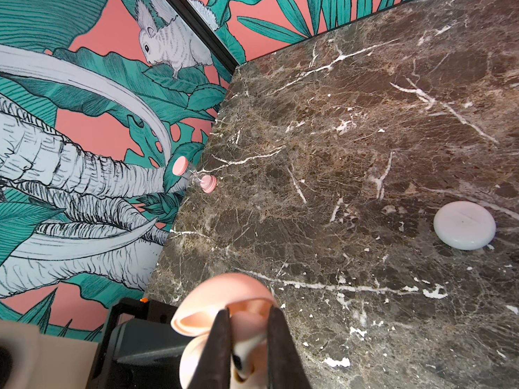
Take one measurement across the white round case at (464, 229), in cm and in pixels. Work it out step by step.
Actual size ~ 4.9 cm
Edge pixels: (464, 201), (464, 250)
Apparent size = 250 - 201 = 49 px
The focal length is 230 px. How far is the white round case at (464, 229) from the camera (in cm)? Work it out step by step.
Distance from the camera = focal length * actual size / apparent size = 230 * 4.9 / 49 = 23.0 cm
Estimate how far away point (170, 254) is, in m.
0.589
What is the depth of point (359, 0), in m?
0.487
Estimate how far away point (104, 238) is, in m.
0.558
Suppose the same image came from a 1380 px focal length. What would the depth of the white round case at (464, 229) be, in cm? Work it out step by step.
Distance from the camera = focal length * actual size / apparent size = 1380 * 4.9 / 49 = 138.0 cm
